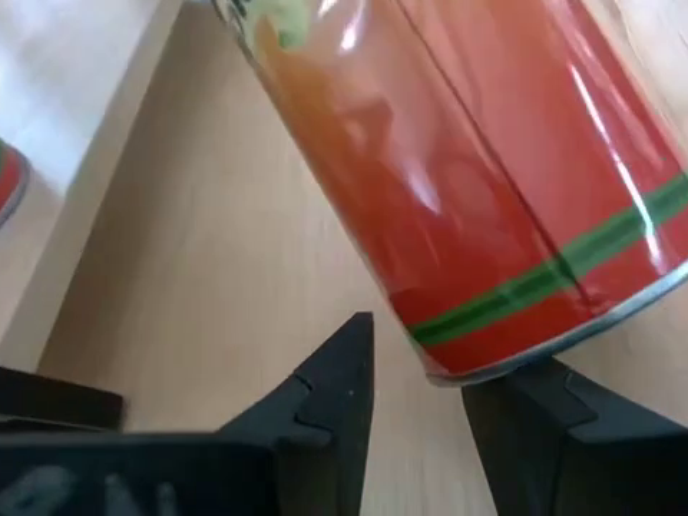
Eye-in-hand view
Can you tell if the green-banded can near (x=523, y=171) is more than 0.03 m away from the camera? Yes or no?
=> Yes.
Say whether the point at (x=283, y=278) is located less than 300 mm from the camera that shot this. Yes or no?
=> Yes.
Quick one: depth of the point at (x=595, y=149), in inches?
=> 2.6 in.
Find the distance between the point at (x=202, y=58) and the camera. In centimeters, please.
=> 27.9 cm.
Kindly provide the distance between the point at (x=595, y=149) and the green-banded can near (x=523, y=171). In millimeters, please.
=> 11 mm.
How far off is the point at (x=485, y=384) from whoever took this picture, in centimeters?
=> 8.6 cm.
